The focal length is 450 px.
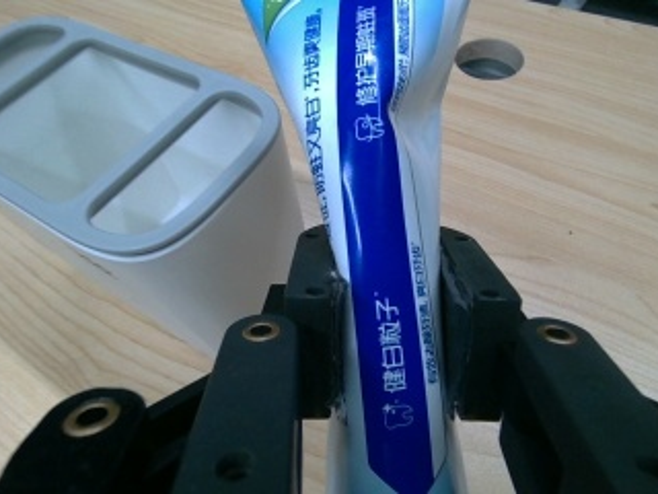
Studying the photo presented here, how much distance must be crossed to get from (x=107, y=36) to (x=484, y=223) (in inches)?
8.01

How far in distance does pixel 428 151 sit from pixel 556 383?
0.048 m

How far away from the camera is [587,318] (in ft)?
0.701

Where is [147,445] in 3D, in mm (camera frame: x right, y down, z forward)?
(-25, 27, 62)

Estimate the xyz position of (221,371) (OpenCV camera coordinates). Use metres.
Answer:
(-0.015, 0.018, 0.065)

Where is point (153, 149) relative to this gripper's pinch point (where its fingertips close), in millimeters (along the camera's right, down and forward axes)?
(-70, -40, 34)

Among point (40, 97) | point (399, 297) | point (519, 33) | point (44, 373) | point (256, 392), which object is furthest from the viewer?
point (519, 33)

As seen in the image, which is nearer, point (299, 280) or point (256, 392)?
point (256, 392)

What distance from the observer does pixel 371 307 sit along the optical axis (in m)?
0.082

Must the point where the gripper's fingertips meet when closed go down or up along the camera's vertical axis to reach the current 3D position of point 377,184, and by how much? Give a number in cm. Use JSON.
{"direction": "up", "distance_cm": 2.0}

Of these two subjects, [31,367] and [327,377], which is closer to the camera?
[327,377]

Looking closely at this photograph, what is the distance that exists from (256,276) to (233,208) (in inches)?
1.65

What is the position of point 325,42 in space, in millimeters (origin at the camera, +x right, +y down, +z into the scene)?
(0, -37, 80)

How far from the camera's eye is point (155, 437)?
65 mm

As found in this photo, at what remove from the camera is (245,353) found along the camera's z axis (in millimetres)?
69

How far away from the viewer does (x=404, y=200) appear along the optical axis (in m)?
0.082

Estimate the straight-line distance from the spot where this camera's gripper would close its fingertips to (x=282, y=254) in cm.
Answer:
7.4

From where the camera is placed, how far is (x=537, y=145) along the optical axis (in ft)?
0.903

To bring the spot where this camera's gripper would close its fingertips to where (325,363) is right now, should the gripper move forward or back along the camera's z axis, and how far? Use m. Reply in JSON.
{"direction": "back", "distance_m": 0.031}

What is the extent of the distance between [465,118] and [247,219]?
206mm

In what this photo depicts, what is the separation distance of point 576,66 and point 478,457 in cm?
27.5

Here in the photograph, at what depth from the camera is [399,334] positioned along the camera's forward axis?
0.081 m

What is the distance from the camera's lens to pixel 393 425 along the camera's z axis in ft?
0.266

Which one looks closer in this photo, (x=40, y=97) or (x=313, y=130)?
(x=313, y=130)

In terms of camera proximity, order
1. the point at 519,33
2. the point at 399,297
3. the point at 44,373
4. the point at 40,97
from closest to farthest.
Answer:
the point at 399,297 → the point at 40,97 → the point at 44,373 → the point at 519,33

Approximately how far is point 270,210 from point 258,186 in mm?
16

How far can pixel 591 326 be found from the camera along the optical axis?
0.211 meters
